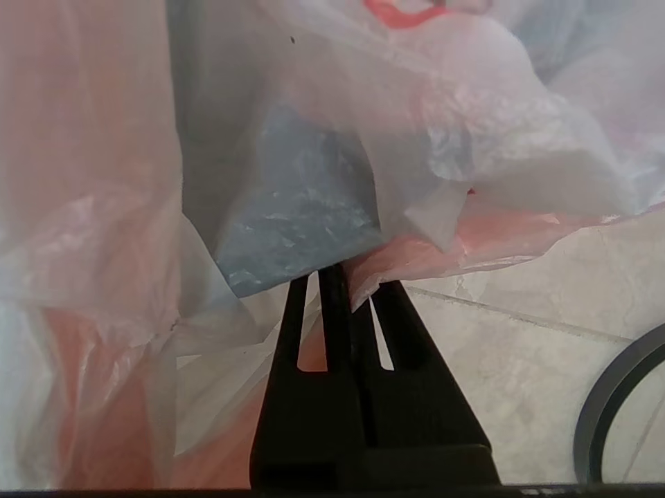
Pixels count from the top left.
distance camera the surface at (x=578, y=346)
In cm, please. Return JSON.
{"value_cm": 39.0}
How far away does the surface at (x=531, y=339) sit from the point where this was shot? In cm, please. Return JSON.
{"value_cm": 38.4}
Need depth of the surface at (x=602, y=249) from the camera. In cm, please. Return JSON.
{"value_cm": 36.9}
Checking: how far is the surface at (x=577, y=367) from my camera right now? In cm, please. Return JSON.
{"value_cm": 39.5}
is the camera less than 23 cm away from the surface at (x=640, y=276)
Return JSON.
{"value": false}
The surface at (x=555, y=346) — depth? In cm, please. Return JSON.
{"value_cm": 38.8}
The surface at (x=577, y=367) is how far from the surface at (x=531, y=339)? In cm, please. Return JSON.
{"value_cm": 5.2}
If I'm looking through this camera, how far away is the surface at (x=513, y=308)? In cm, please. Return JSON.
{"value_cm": 37.6}
